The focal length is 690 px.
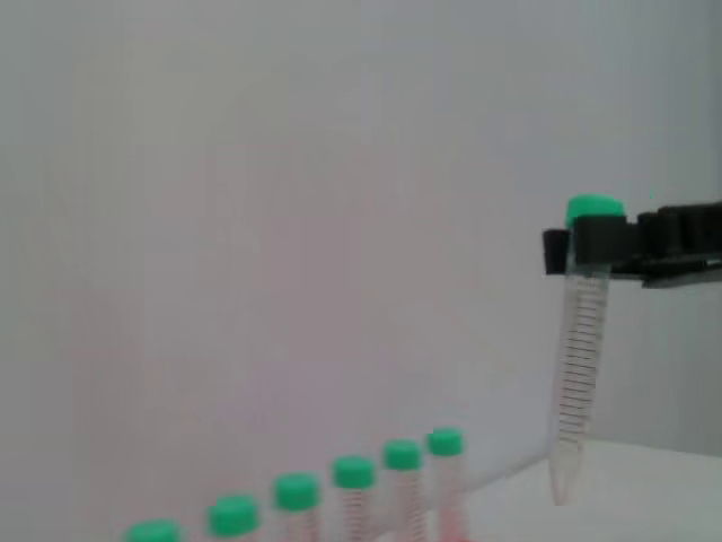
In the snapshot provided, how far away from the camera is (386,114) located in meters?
0.680

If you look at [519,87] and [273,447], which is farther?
[519,87]

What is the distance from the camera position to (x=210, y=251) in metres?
0.554

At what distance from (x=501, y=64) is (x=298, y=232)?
361mm

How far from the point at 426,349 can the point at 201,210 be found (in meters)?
0.293

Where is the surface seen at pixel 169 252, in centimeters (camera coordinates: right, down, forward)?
(-14.3, -1.7, 53.5)

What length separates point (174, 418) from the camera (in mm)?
539

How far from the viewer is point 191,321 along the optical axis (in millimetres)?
545

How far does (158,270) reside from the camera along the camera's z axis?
1.737 feet

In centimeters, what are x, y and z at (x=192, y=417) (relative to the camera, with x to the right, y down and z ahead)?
(-12.8, 11.4, 54.8)

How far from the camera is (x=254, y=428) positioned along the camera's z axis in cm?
58.0

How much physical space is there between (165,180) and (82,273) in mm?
95

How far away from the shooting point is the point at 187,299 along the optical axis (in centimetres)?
54.3

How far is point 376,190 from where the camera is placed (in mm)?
670

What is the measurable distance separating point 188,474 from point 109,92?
0.299 m

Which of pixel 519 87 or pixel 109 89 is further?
pixel 519 87

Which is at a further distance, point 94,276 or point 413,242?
point 413,242

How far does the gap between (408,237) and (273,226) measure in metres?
0.168

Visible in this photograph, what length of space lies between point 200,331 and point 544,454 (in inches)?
20.39

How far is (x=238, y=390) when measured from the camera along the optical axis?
57.0 cm

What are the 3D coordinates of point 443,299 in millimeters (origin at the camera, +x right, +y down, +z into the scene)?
(97, 28, 739)
